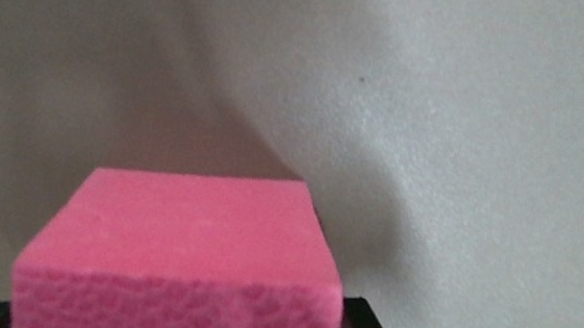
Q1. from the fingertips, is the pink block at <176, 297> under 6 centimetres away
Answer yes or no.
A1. no

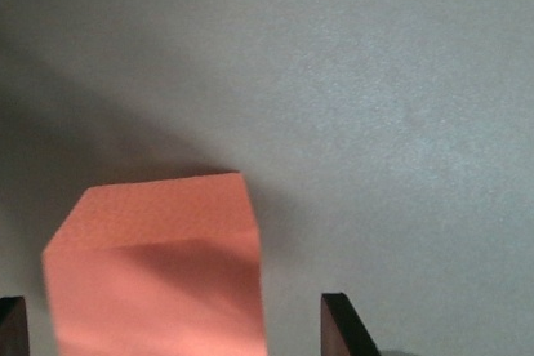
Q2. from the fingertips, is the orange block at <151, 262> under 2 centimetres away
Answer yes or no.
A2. no

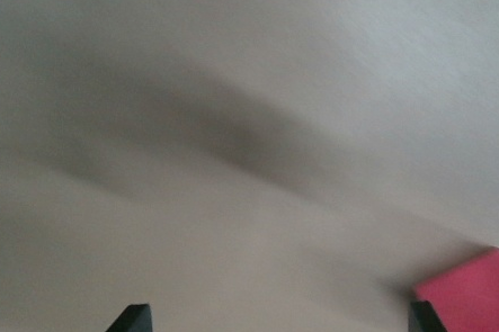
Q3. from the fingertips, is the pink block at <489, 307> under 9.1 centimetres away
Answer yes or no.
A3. no

